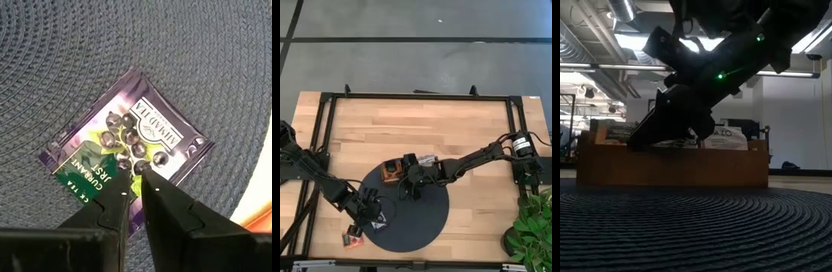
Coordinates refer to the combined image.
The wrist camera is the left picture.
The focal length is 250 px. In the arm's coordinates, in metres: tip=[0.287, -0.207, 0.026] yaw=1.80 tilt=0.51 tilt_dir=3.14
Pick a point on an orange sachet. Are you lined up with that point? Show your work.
Orange sachet: pixel (267, 218)
Where the gripper would land: (119, 179)
Offset right in the image ≈ 0.093 m
Offset up in the image ≈ -0.025 m
Image right, in the arm's axes = (cos(yaw), sin(yaw)) = (cos(1.80), sin(1.80)) = (-0.227, 0.974)
Image up, in the arm's axes = (-sin(yaw), cos(yaw)) = (-0.974, -0.227)
Move = offset right × image right + offset up × image up = 0.093 × (-0.227, 0.974) + (-0.025) × (-0.974, -0.227) = (0.003, 0.096) m
Target = tip + move = (0.287, -0.207) + (0.003, 0.096) = (0.290, -0.111) m
Length of the move = √(0.003² + 0.096²) = 0.096 m
Lined up (within 0.02 m)? 0.096 ≥ 0.02, so no
